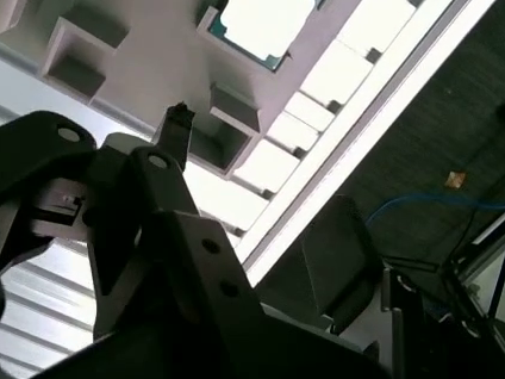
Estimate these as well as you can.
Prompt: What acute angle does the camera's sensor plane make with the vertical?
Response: 60°

